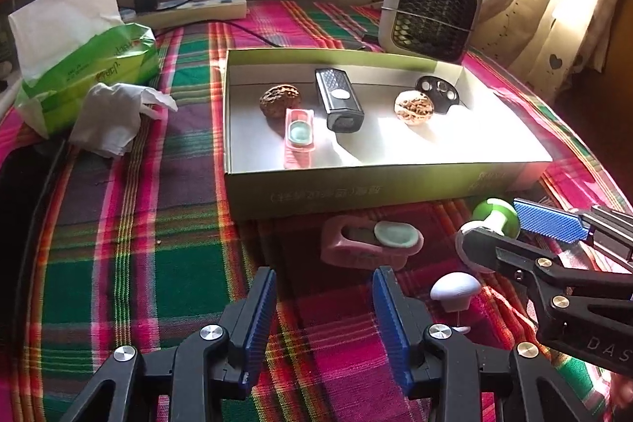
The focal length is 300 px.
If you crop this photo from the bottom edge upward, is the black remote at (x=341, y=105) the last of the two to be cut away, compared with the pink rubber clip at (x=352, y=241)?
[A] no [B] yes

[B] yes

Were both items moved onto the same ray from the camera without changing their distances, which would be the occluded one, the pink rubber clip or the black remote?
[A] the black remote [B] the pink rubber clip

[A] the black remote

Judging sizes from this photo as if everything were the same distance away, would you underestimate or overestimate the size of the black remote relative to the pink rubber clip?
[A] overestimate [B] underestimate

[B] underestimate

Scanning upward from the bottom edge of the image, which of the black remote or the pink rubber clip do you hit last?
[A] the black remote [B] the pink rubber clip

[A] the black remote

